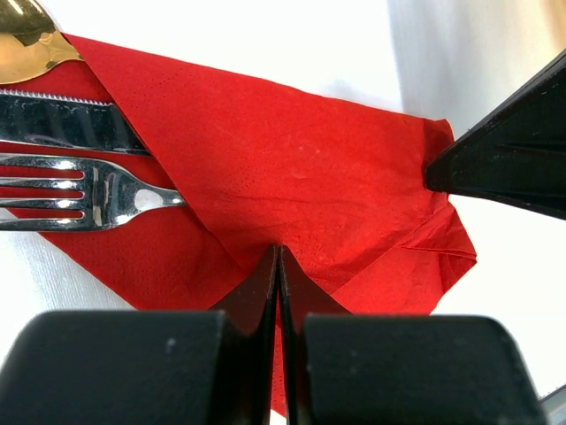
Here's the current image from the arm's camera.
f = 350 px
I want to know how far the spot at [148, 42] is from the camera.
approx. 13.3cm
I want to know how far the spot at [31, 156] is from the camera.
approx. 11.9cm
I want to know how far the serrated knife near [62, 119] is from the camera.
approx. 12.1cm
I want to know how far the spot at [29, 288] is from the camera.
approx. 12.2cm
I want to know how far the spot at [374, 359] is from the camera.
approx. 3.2cm
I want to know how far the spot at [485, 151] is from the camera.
approx. 14.4cm
